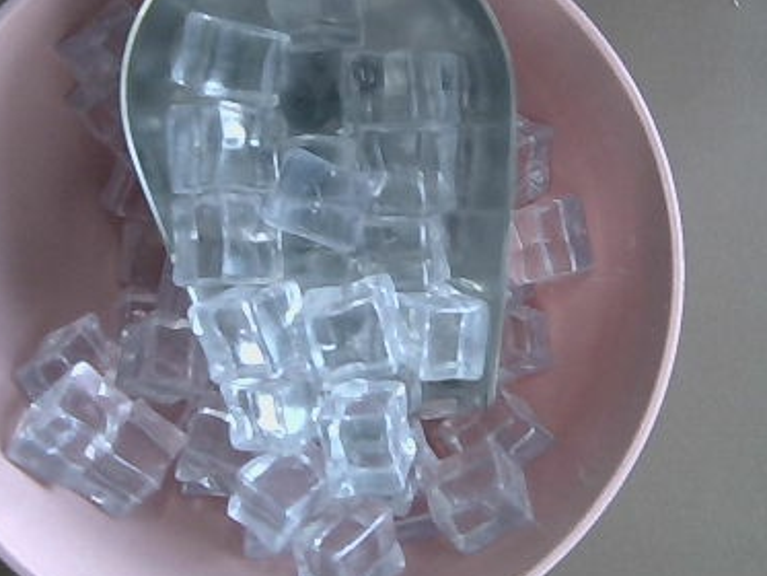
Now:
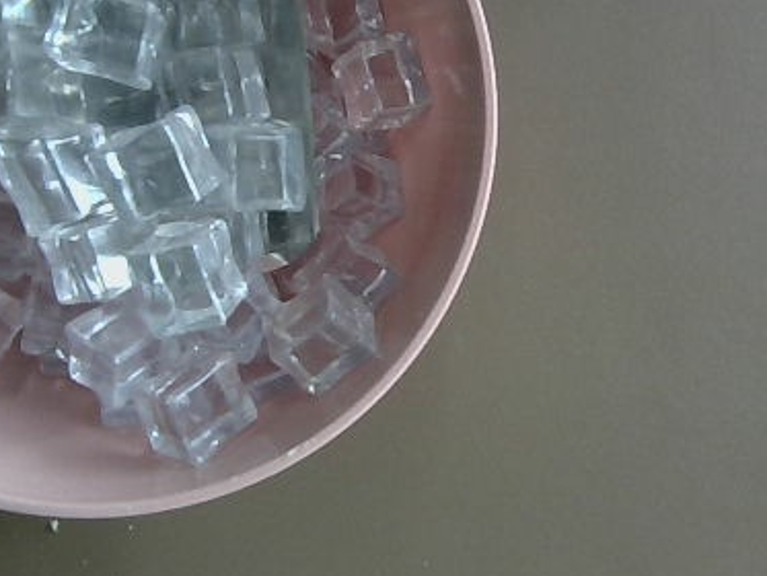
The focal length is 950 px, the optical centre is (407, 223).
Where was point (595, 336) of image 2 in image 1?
[701, 484]
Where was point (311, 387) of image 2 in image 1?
[459, 544]
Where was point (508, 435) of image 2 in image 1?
[610, 574]
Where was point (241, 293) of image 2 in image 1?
[411, 452]
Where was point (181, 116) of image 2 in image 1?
[380, 284]
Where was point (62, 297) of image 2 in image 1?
[236, 441]
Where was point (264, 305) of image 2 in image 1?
[423, 460]
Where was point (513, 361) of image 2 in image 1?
[621, 502]
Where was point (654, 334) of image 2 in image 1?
[758, 486]
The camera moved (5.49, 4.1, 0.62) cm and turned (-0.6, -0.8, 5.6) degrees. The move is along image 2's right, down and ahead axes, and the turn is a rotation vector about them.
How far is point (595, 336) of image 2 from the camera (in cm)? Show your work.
Same point in image 1: (701, 484)
Lens distortion: small
With the camera's turn undone = (701, 484) rotated by (0.6, 0.8, -5.6) degrees = (738, 444)
Parallax in x = 738 - 595 = 143 px
Pixels from centre = 738 - 407 = 331 px
Depth = (focal length * move right - pixels from centre * move ahead) / parallax = (950 * 5.49 - 331 * 0.62) / 143 = (5215.5 - 205.22) / 143 = 5010.28 / 143 = 35.0 cm
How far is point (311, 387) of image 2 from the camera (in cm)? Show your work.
Same point in image 1: (459, 544)
Lens distortion: small
With the camera's turn undone = (459, 544) rotated by (0.6, 0.8, -5.6) degrees = (503, 526)
Parallax in x = 503 - 311 = 192 px
Pixels from centre = 503 - 407 = 96 px
Depth = (focal length * move right - pixels from centre * move ahead) / parallax = (950 * 5.49 - 96 * 0.62) / 192 = (5215.5 - 59.52) / 192 = 5155.98 / 192 = 26.9 cm
